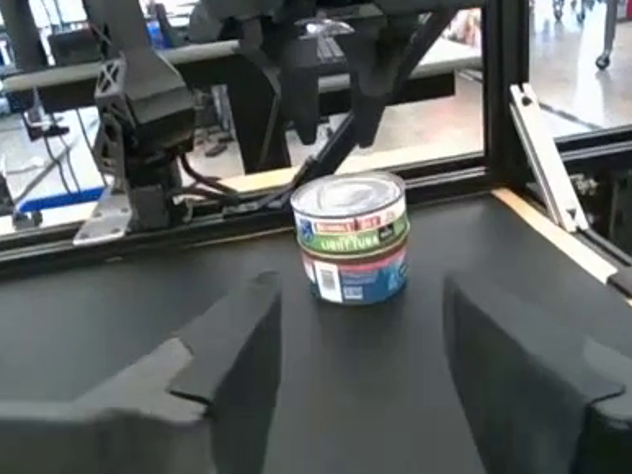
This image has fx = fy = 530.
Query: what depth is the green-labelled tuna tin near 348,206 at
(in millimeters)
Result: 369 mm
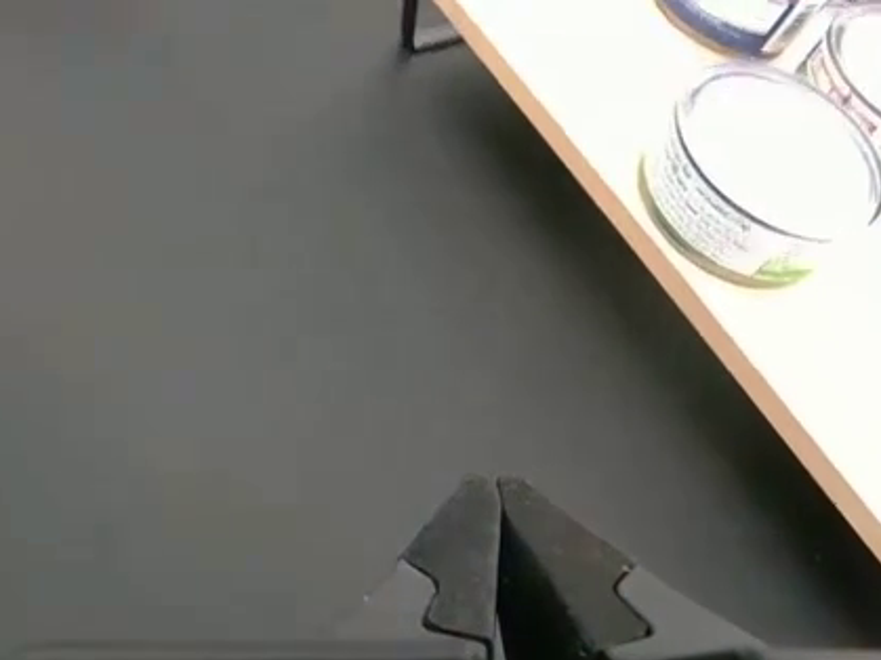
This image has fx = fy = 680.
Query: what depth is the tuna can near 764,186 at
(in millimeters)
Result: 239 mm
